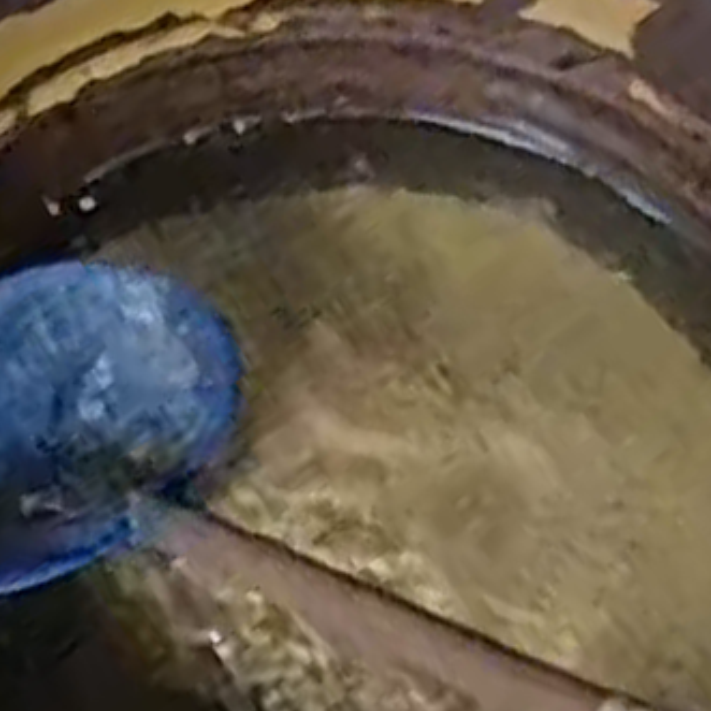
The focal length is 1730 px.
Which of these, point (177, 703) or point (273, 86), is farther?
point (273, 86)

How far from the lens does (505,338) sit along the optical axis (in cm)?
109.9

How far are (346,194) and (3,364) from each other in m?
0.278

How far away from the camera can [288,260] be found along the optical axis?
1.081 m

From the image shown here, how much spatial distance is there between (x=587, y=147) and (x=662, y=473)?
0.686 feet

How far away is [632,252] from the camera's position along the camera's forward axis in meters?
1.099

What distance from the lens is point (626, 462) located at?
107.8cm

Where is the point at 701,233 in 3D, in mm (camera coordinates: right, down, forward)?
(203, -72, 1020)

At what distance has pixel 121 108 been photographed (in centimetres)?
104.1

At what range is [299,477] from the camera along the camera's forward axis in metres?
1.036

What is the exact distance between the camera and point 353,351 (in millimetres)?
1079

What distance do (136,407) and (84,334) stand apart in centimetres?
5.0

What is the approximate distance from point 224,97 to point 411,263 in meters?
0.162

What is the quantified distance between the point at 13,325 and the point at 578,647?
1.257 ft

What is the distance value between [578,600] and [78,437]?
0.319 metres

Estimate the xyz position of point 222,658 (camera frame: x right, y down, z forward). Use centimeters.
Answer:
(-7.3, 16.5, 95.4)

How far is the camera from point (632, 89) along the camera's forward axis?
95.6 cm

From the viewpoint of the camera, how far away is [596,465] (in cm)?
107.6

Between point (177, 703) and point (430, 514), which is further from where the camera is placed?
point (430, 514)

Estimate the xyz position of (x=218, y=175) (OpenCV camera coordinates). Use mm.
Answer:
(-86, -113, 1079)
